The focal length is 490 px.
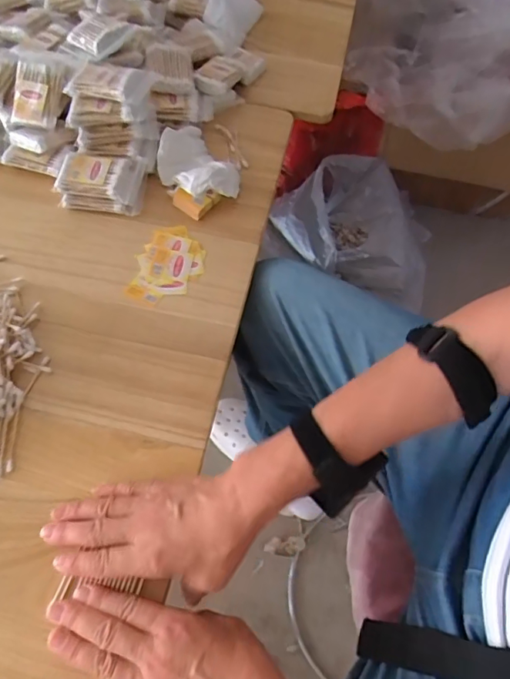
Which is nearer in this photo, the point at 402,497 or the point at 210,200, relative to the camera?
the point at 402,497

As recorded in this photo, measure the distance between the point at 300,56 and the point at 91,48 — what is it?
0.30m

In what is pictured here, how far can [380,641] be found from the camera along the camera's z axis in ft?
1.36

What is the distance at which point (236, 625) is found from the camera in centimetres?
38.1

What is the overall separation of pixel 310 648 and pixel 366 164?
0.89 metres

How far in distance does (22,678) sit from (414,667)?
0.992 ft

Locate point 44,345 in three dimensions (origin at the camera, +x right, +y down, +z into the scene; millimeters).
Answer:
(-214, 6, 495)

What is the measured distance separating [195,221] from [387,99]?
520 millimetres

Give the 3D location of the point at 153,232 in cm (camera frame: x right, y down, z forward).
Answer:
(-11.8, -12.4, 56.8)

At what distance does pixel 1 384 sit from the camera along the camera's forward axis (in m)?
0.46

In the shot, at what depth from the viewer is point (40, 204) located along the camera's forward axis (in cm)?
57.8

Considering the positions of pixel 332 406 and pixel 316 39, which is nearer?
pixel 332 406

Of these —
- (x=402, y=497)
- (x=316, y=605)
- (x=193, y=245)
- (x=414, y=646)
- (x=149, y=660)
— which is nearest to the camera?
(x=149, y=660)

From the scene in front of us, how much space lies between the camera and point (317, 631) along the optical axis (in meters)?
0.83

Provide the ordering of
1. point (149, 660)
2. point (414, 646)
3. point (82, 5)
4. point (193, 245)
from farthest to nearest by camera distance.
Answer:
point (82, 5)
point (193, 245)
point (414, 646)
point (149, 660)

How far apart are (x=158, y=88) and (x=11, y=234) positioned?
260 mm

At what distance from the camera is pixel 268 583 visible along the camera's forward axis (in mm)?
856

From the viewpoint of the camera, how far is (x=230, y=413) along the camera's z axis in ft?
3.10

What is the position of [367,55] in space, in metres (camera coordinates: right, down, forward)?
(0.219, -0.552, 0.945)

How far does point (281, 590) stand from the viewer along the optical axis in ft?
2.81

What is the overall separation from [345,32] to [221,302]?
0.51 meters

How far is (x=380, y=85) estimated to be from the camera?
0.88 m

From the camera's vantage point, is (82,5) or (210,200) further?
(82,5)
